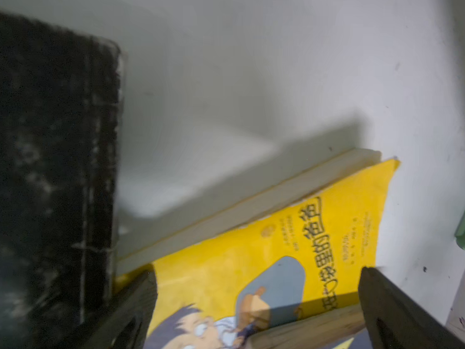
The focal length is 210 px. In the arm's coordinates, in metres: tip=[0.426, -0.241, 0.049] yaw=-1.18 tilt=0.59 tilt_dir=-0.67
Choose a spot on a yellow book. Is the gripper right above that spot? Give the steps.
Yellow book: pixel (287, 236)
Spot straight below the gripper: (237, 251)
Error right in the picture ≈ 0.034 m
Error up in the picture ≈ -0.001 m
Picture right, in the arm's axes = (cos(yaw), sin(yaw)) = (cos(-1.18), sin(-1.18)) = (0.381, -0.925)
Picture up, in the arm's axes = (-sin(yaw), cos(yaw)) = (0.925, 0.381)
Move = error right × picture right + error up × picture up = 0.034 × (0.381, -0.925) + (-0.001) × (0.925, 0.381) = (0.012, -0.032) m
Target = tip + move = (0.426, -0.241) + (0.012, -0.032) = (0.438, -0.273) m
Distance to move = √(0.012² + (-0.032)²) = 0.034 m
Lined up (within 0.02 m)? 0.034 ≥ 0.02, so no
